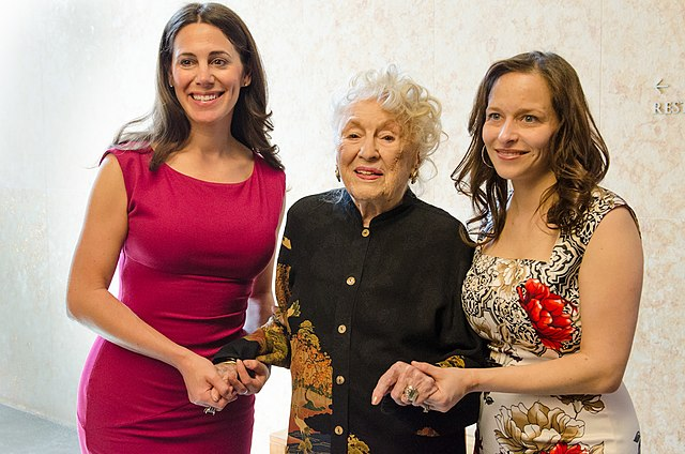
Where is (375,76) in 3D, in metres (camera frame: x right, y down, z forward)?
(0.07, -0.34, 1.95)

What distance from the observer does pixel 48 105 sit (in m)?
5.32

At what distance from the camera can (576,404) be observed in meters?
1.84

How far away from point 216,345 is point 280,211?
389 millimetres

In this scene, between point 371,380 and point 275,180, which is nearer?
point 371,380

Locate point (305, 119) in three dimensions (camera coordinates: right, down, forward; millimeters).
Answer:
(-172, -500, 4035)

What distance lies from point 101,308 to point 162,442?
380mm

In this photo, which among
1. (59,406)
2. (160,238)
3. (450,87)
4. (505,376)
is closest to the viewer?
(505,376)

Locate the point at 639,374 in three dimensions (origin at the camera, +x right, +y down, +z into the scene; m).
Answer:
(1.06, 0.52, 3.08)

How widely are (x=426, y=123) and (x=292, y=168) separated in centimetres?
221

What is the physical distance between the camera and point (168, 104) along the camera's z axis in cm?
220

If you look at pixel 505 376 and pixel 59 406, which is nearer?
pixel 505 376

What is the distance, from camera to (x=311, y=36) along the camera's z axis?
13.0 feet

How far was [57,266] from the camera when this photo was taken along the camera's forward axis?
5.39 meters

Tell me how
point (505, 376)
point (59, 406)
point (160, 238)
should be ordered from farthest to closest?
point (59, 406), point (160, 238), point (505, 376)

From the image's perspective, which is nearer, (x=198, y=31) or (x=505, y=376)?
(x=505, y=376)

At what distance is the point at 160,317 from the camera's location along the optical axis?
7.11 feet

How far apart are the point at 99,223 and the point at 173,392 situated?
1.52 feet

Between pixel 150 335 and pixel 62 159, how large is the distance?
11.4 feet

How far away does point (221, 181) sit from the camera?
2219 mm

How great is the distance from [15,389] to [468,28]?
3978mm

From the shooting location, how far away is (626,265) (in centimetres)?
175

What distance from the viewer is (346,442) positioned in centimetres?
190
